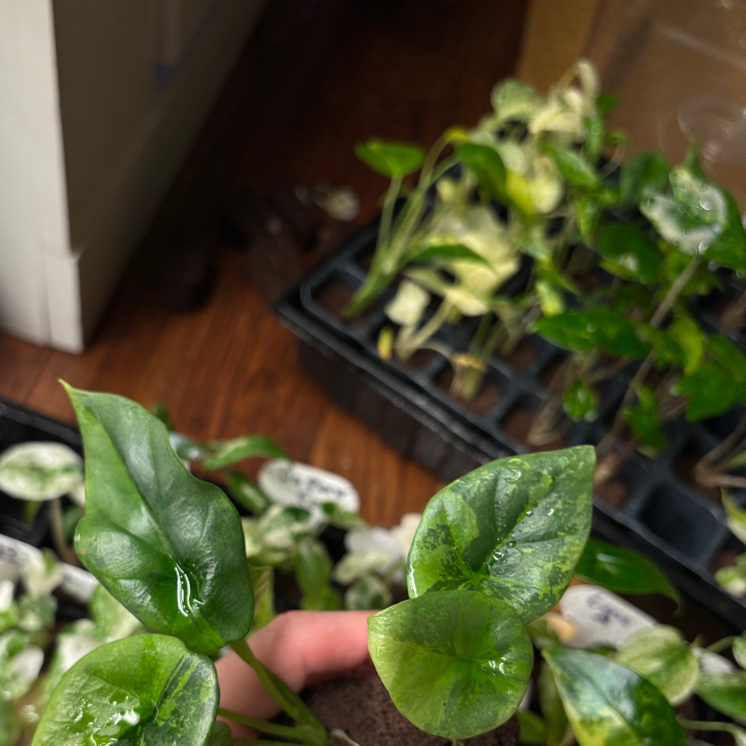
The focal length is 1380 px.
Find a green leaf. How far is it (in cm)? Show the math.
Location: (159, 529)
Endpoints: (79, 390), (223, 644)
Size in the image = sqrt((223 - 79)**2 + (644 - 390)**2) = 292 px
True size ~ 8.0 cm
Distance from the camera = focal length * true size / size in the image = 1380 * 8.0 / 292 = 37.8 cm
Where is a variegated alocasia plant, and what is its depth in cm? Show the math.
Location: (208, 605)
Endpoints: (37, 732), (590, 517)
Size in the image = sqrt((590 - 37)**2 + (732 - 517)**2) = 593 px
True size ~ 16.0 cm
Distance from the camera = focal length * true size / size in the image = 1380 * 16.0 / 593 = 37.2 cm
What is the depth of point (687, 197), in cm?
54.4
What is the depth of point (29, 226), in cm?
68.9
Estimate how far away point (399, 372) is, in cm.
71.4
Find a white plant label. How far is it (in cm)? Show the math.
Location: (306, 486)
Endpoints: (258, 475), (360, 499)
Size in the image = sqrt((360 - 258)**2 + (499 - 475)**2) = 105 px
True size ~ 4.7 cm
Distance from the camera = focal length * true size / size in the image = 1380 * 4.7 / 105 = 61.8 cm
